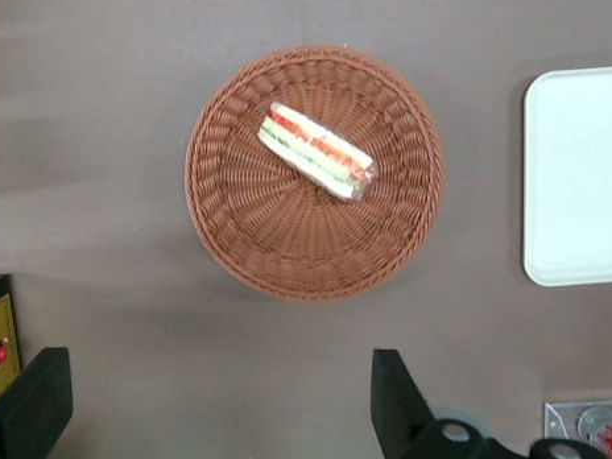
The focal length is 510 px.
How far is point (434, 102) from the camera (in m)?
0.618
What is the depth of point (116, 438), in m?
0.696
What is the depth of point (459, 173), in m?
0.631
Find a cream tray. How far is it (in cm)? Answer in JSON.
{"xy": [610, 173], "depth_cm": 62.5}
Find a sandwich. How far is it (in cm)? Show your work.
Position in the image: (317, 151)
Endpoints: (302, 173), (329, 130)
Apparent span = √((329 − 302)² + (173 − 130)²) = 51 px
Actual span ≈ 5.2 cm
Depth = focal length × actual span ÷ apparent span = 510 × 5.2 ÷ 51 = 52.0 cm
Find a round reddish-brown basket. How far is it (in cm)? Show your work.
Position in the image: (234, 216)
Endpoints: (185, 173), (442, 173)
Apparent span = 442 − 185 = 257 px
Actual span ≈ 29.1 cm
Depth = focal length × actual span ÷ apparent span = 510 × 29.1 ÷ 257 = 57.7 cm
